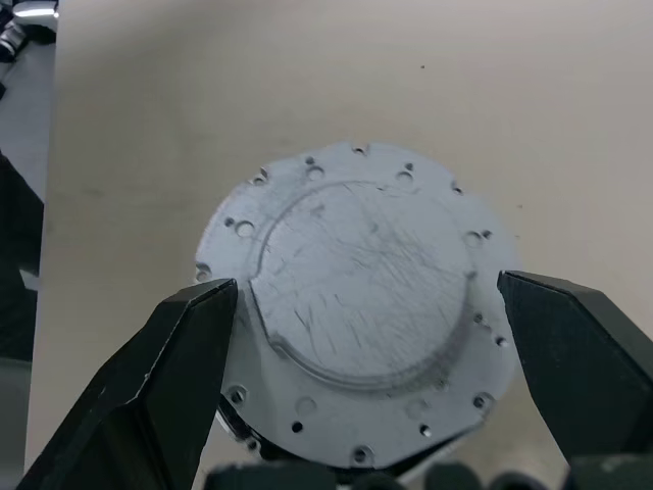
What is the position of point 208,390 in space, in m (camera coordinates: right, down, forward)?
(-0.023, 0.029, 0.080)

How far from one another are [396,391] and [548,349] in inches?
1.31

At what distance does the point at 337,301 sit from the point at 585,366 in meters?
0.052

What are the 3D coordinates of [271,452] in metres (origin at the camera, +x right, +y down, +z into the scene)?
(-0.011, 0.046, 0.089)

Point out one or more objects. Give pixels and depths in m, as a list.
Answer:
- flat silver lid [357, 307]: 0.098 m

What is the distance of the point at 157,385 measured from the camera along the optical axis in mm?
61

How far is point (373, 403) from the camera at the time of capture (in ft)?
0.297

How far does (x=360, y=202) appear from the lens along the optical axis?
0.355ft

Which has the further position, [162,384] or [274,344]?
[274,344]

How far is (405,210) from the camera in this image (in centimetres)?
10.7

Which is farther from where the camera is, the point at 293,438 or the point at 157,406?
the point at 293,438

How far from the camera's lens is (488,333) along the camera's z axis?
0.097 m

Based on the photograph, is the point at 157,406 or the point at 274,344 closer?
the point at 157,406

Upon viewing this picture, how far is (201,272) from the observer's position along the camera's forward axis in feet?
0.346

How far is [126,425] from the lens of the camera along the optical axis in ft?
0.189

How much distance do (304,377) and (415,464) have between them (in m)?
0.030

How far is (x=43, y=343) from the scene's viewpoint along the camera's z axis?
0.162 m
